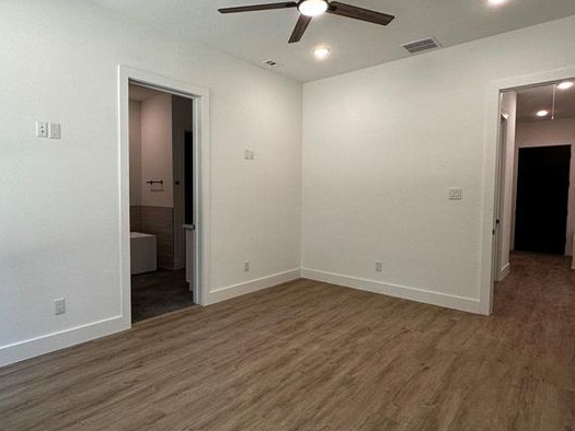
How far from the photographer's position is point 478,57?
12.7 ft

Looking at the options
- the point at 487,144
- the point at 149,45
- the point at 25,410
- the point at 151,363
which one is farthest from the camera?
the point at 487,144

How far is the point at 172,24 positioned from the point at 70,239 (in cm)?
208

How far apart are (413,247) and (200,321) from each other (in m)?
2.52

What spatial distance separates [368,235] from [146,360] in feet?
9.90

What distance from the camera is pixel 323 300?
4.19 m

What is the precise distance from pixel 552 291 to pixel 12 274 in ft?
19.3

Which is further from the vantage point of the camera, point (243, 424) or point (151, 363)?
point (151, 363)

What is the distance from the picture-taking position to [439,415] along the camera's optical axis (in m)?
2.15

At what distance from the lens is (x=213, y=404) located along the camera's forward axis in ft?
6.82

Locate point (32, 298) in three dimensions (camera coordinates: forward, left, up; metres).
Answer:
(2.42, 1.88, -0.61)

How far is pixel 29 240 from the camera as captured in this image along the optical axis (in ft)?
7.81

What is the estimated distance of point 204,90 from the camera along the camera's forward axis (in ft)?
11.9

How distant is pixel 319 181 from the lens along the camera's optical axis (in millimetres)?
4999

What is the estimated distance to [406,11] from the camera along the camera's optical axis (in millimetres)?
3136

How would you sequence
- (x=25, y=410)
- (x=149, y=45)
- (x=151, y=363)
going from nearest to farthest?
1. (x=25, y=410)
2. (x=151, y=363)
3. (x=149, y=45)

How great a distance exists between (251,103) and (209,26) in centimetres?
116

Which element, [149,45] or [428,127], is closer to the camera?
[149,45]

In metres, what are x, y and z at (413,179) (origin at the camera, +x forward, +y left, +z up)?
(4.28, -1.39, 0.41)

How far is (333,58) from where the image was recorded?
414 centimetres

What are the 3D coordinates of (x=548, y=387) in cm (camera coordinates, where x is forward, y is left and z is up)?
(253, -163, -110)

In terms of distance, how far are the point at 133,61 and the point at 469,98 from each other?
333 cm
